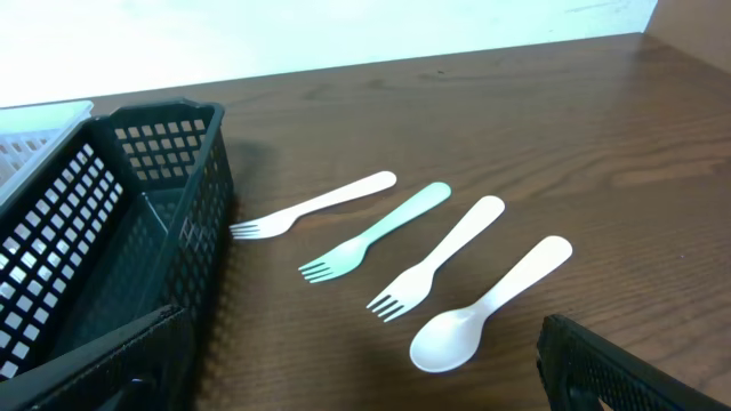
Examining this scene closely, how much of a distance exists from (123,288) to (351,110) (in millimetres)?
317

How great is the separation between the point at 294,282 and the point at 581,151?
31.7 centimetres

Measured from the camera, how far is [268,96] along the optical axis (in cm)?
52.6

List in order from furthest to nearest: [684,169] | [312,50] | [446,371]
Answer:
1. [312,50]
2. [684,169]
3. [446,371]

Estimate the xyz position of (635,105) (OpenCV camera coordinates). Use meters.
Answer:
(0.326, -0.117, 0.438)

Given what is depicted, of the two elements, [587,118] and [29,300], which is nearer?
[29,300]

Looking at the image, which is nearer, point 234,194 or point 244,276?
point 244,276

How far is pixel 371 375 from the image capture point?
0.228m

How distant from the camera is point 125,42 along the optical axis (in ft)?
1.703

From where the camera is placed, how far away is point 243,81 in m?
0.569

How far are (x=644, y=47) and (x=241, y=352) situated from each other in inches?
27.27

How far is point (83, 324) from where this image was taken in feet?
0.877

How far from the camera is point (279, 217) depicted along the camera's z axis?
334 millimetres

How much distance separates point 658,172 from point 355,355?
0.330 metres

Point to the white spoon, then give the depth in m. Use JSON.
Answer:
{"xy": [486, 308], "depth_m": 0.253}

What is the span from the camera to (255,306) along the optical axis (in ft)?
0.886

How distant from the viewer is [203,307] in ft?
0.852

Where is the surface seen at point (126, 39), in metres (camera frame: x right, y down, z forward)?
(-0.332, -0.232, 0.516)
